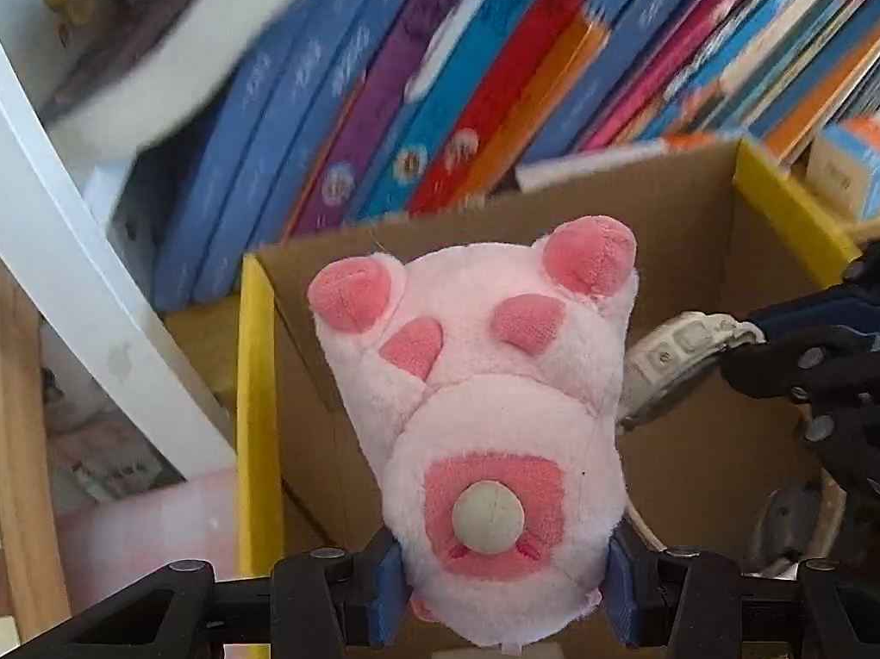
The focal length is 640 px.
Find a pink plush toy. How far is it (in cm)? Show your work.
Pixel: (477, 362)
Endpoints: (467, 245), (534, 640)
Size in pixels = √((534 - 467)² + (640 - 245)²) = 401 px
True size ≈ 9.1 cm
Depth = focal length × true size / size in pixels = 640 × 9.1 / 401 = 14.5 cm
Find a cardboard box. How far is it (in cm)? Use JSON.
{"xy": [702, 471], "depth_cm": 30.5}
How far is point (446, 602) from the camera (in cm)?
12.2
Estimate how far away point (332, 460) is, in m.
0.314
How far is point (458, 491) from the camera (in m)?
0.121
